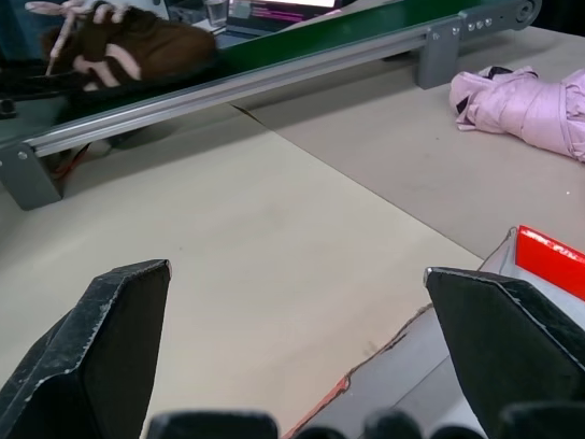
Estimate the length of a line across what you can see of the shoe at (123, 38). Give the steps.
True span: about 14.5 cm
Endpoints: (43, 48), (201, 29)
Span in the image = sqrt((201 - 43)^2 + (48 - 29)^2) = 159 px
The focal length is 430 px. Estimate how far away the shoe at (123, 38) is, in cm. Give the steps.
Depth = focal length * true span / span in the image = 430 * 14.5 / 159 = 39.2 cm
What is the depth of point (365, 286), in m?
0.298
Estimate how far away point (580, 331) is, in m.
0.066
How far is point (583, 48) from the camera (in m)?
0.502
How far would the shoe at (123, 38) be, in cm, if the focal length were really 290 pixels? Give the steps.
Depth = focal length * true span / span in the image = 290 * 14.5 / 159 = 26.4 cm
